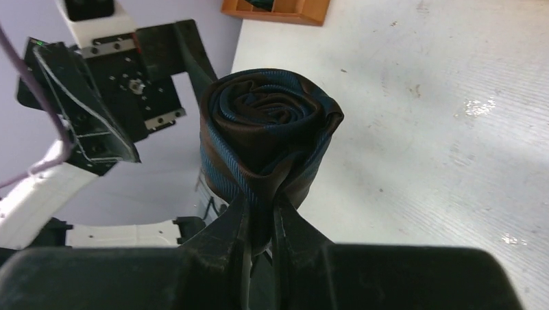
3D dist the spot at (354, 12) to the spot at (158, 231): 20 in
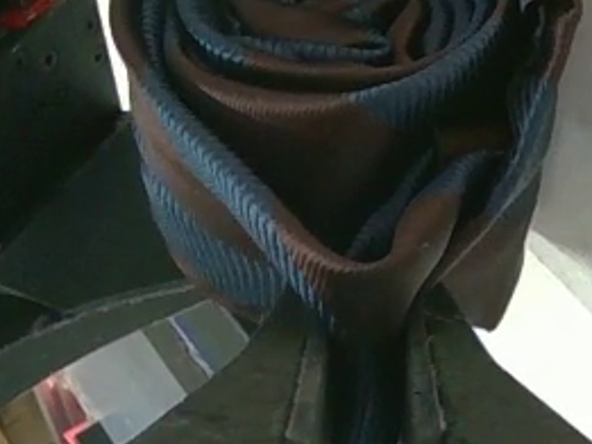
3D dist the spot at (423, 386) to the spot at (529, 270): 4 in
